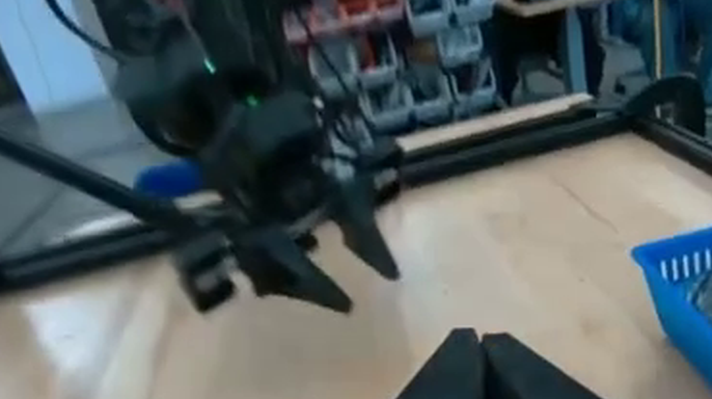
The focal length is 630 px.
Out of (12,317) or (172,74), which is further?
(12,317)

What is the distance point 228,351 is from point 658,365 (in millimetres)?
295

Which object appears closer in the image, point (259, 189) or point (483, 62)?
point (259, 189)

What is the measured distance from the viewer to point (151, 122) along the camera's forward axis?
42.6cm

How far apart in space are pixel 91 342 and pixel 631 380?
417mm

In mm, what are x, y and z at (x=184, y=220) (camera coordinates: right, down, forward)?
(-176, 23, 671)

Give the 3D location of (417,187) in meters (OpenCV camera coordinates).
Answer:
(0.067, -0.012, 0.670)

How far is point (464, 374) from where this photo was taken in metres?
0.083

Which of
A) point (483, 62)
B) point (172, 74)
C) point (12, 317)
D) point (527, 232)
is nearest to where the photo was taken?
point (172, 74)

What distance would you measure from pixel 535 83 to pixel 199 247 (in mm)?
2148

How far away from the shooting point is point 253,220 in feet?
1.359

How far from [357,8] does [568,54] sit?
0.807 m

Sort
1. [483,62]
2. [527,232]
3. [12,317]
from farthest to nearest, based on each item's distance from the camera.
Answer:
[483,62]
[12,317]
[527,232]

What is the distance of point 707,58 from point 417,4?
124.1cm

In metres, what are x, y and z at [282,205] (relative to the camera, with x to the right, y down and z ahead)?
(-0.047, 0.004, 0.421)

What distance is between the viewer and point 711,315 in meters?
0.309

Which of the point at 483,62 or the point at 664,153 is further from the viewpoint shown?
the point at 483,62

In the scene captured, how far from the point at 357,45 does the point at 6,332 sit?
5.825 ft

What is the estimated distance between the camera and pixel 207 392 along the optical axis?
424 mm

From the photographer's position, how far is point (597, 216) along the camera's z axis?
52.1cm

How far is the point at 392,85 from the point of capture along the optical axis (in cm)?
226.4

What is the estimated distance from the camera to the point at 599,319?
1.295 ft

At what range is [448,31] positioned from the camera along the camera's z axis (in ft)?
7.203
